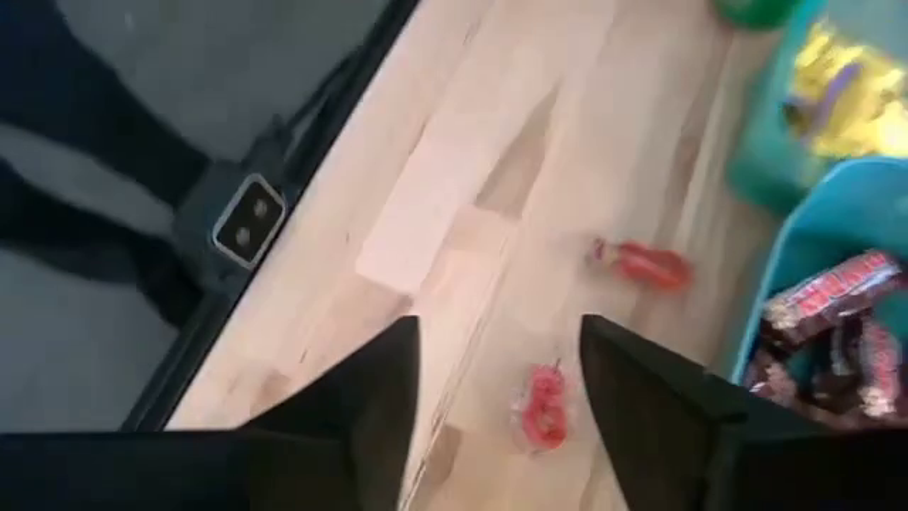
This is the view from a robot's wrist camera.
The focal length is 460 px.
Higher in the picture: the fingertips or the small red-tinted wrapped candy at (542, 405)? The fingertips.
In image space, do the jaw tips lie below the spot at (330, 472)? No.
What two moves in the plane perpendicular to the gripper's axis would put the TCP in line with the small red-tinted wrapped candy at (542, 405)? 3.3 centimetres to the right / 11.2 centimetres down.
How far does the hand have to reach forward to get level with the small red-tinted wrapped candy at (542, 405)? 11.5 centimetres.
